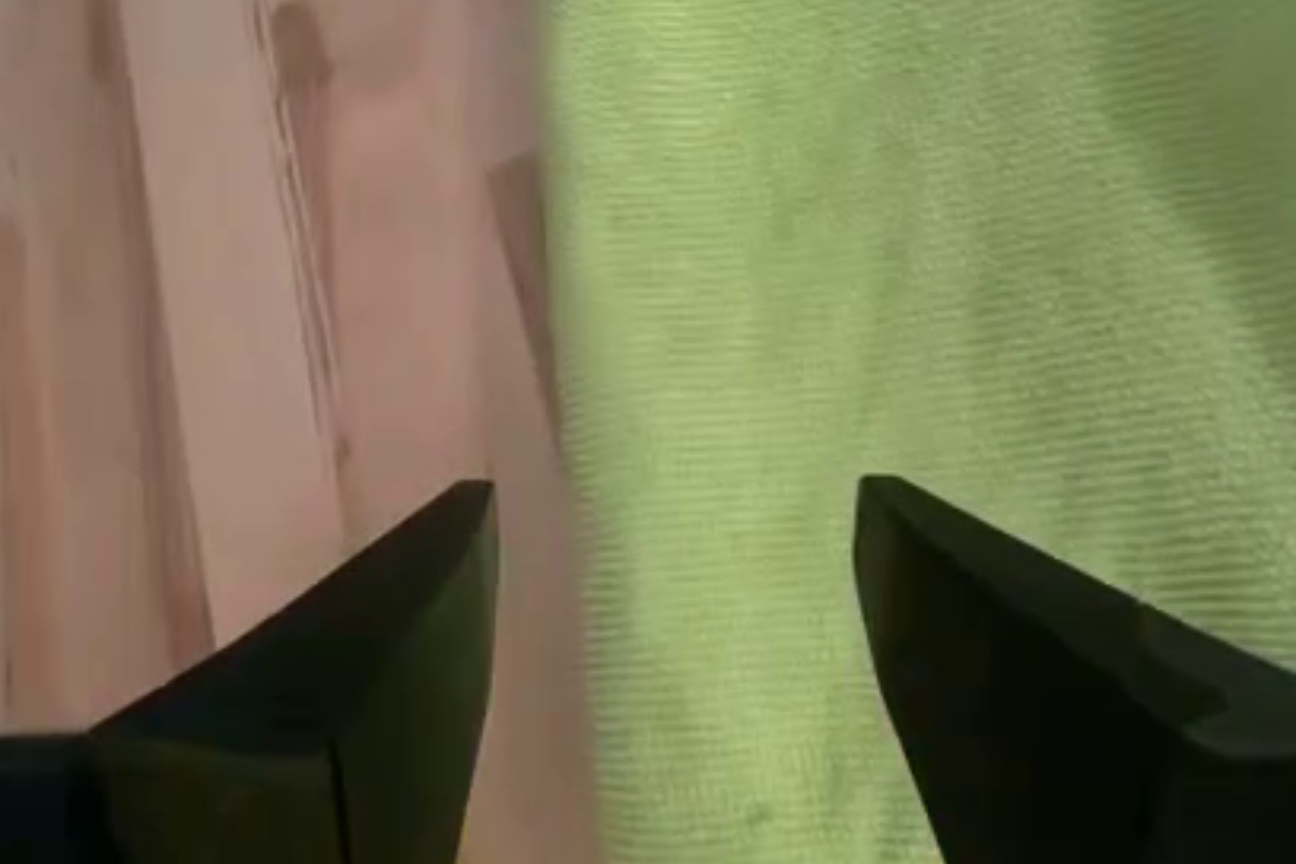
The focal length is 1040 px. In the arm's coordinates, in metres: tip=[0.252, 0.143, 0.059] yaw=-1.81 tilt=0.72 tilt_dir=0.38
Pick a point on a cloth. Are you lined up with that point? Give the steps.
Cloth: pixel (1040, 227)
Going straight down, the gripper lands at: (848, 540)
Error right in the picture ≈ 0.034 m
Error up in the picture ≈ 0.050 m
Picture right, in the arm's axes = (cos(yaw), sin(yaw)) = (cos(-1.81), sin(-1.81)) = (-0.237, -0.972)
Picture up, in the arm's axes = (-sin(yaw), cos(yaw)) = (0.972, -0.237)
Move = error right × picture right + error up × picture up = 0.034 × (-0.237, -0.972) + 0.050 × (0.972, -0.237) = (0.041, -0.045) m
New position = tip + move = (0.252, 0.143) + (0.041, -0.045) = (0.293, 0.098) m
Distance to move = √(0.041² + (-0.045)²) = 0.061 m
Lined up (within 0.02 m)? 0.061 ≥ 0.02, so no
